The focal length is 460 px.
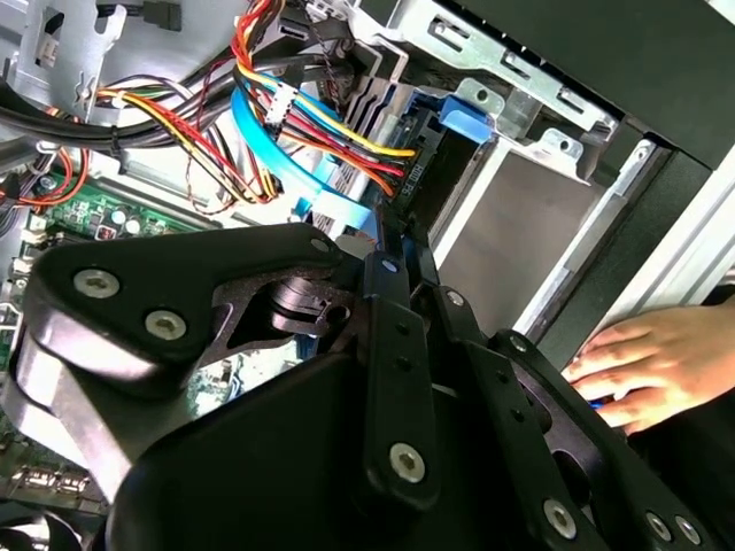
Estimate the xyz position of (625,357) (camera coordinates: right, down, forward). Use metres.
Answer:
(0.220, 0.072, 0.382)

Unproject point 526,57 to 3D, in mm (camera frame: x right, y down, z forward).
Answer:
(48, -65, 136)

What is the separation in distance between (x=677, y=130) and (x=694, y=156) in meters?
0.013

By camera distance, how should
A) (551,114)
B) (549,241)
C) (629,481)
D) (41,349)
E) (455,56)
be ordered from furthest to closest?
1. (549,241)
2. (551,114)
3. (455,56)
4. (629,481)
5. (41,349)

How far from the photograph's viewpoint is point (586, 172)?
158 millimetres

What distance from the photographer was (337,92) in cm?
25.4

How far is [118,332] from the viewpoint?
6.4cm

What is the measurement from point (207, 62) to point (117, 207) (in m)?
0.105

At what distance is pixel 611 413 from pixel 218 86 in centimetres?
38.6

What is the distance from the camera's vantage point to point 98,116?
252mm

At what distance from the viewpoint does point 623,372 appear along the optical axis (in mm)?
381

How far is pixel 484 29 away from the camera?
0.131m

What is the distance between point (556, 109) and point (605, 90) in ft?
0.048

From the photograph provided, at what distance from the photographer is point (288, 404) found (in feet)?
0.242

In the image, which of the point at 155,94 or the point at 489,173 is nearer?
the point at 489,173

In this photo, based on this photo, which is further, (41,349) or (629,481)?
(629,481)

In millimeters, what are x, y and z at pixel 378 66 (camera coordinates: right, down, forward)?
(6, -103, 226)

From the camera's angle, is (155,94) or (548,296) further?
(155,94)

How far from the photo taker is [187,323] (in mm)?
72

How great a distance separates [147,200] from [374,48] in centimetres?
17.2

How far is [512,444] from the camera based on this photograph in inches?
3.05

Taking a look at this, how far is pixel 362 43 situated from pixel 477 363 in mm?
186

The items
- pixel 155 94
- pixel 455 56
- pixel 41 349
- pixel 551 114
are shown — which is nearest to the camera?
pixel 41 349
